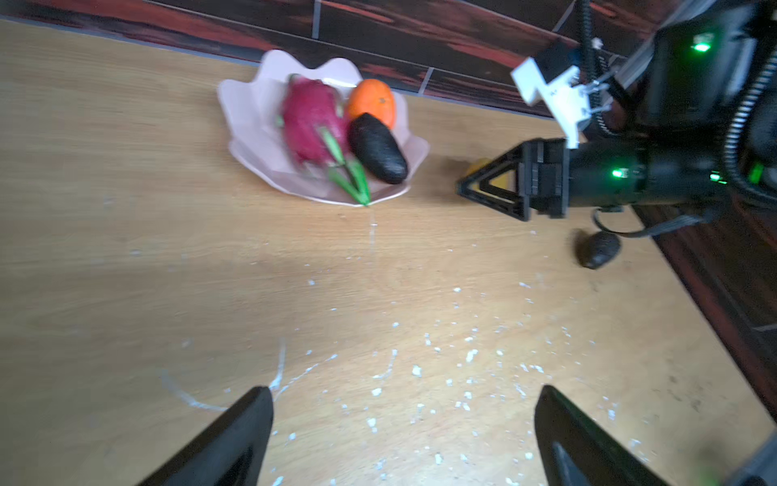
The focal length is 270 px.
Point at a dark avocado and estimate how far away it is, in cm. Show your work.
Position in the image: (376, 150)
Opposite edges: (360, 161), (394, 139)
Size in the image = √((394 − 360)² + (161 − 139)²) = 40 px
True size ≈ 4.5 cm
Distance from the camera = focal length × true size ÷ size in the image = 270 × 4.5 ÷ 40 = 30.4 cm
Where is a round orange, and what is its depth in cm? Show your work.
Position in the image: (370, 98)
Opposite edges: (350, 96), (395, 106)
Size in the image = √((395 − 350)² + (106 − 96)²) = 46 px
True size ≈ 5.7 cm
Distance from the camera = focal length × true size ÷ size in the image = 270 × 5.7 ÷ 46 = 33.5 cm
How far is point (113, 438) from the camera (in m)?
0.204
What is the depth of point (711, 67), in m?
0.165
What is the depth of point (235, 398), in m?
0.238
